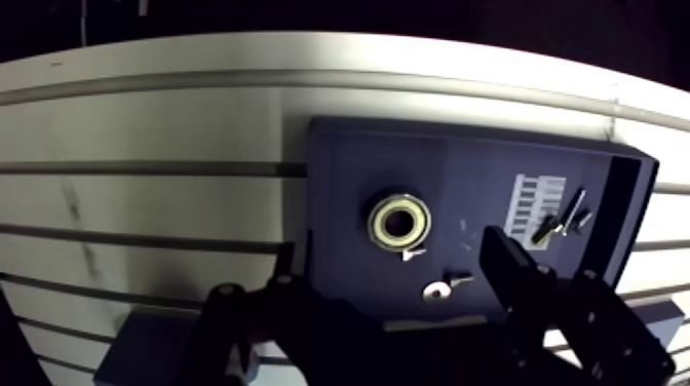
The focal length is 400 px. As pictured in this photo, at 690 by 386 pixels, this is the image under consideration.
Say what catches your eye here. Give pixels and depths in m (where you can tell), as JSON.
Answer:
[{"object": "rectangular tray", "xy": [463, 169], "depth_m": 0.205}, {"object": "label", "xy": [537, 198], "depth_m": 0.211}, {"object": "ring bearing", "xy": [398, 221]}]

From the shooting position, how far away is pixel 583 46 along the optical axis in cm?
18.0

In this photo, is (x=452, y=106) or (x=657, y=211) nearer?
(x=452, y=106)

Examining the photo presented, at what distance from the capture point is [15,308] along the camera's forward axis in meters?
0.264

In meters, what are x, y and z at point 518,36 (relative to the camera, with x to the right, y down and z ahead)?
(0.100, -0.086, 0.181)

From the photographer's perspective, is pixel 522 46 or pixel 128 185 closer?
pixel 522 46

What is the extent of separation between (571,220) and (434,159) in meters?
0.102

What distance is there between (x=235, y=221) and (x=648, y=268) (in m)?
0.323

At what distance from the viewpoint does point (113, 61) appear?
185 millimetres

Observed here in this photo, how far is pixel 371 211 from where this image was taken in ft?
0.672

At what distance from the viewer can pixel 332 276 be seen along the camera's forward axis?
23.2cm

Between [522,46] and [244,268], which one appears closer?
[522,46]

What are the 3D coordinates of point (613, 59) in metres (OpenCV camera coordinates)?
(0.171, -0.083, 0.181)

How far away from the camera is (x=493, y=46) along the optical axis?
183 millimetres

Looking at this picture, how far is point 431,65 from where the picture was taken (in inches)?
7.39

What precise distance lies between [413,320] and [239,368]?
6.57 inches

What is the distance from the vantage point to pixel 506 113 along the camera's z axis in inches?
7.77
